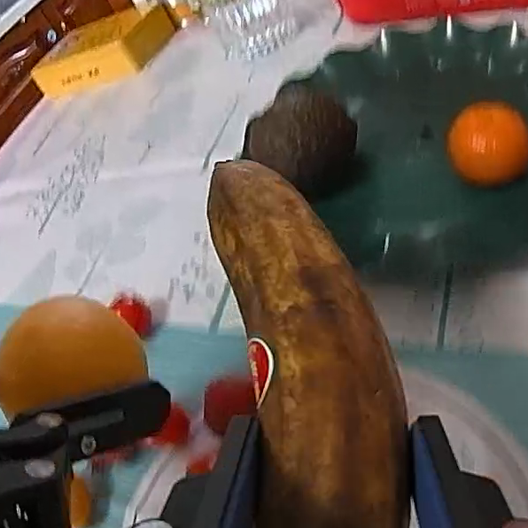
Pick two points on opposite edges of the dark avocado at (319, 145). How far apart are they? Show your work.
Physical size ~ 6.2 cm
Opposite edges: (263, 110), (353, 166)
Size in the image = sqrt((353 - 263)**2 + (166 - 110)**2) = 106 px
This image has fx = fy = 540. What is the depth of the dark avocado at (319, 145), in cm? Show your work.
Depth = focal length * physical size / size in the image = 540 * 6.2 / 106 = 31.6 cm
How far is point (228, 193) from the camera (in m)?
0.148
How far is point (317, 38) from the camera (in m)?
0.473
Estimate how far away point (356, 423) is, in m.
0.108
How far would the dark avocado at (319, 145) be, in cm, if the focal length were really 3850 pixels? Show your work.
Depth = focal length * physical size / size in the image = 3850 * 6.2 / 106 = 225.2 cm
